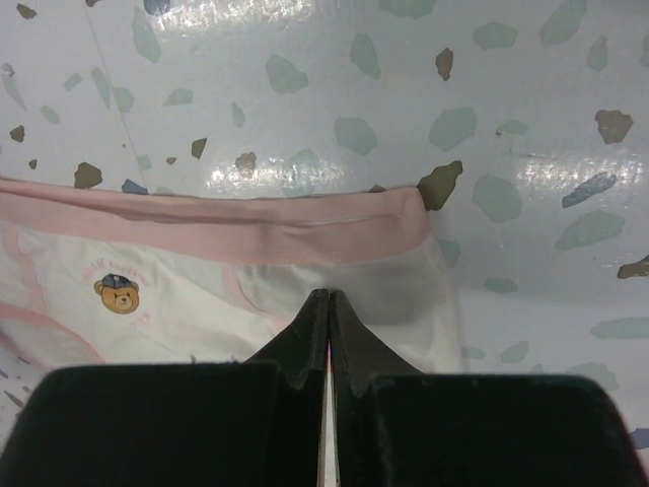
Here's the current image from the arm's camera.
Please tell me the depth of the spot at (x=244, y=101) as seen from the camera.
Options: 2.9 inches | 10.6 inches | 5.5 inches | 1.5 inches
Answer: 5.5 inches
closer to camera: the spot at (x=265, y=159) or the spot at (x=616, y=150)?
Options: the spot at (x=616, y=150) | the spot at (x=265, y=159)
Answer: the spot at (x=616, y=150)
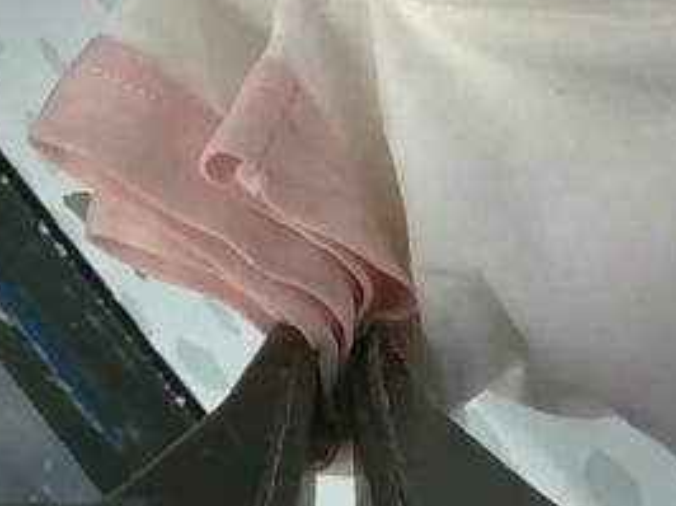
Please tell me the depth of the spot at (x=1, y=26) as seen from the camera.
Options: 5.6 inches | 9.3 inches | 3.3 inches | 2.0 inches
Answer: 9.3 inches
closer to camera: the spot at (x=621, y=57) or the spot at (x=169, y=344)?
Options: the spot at (x=621, y=57) | the spot at (x=169, y=344)
Answer: the spot at (x=621, y=57)
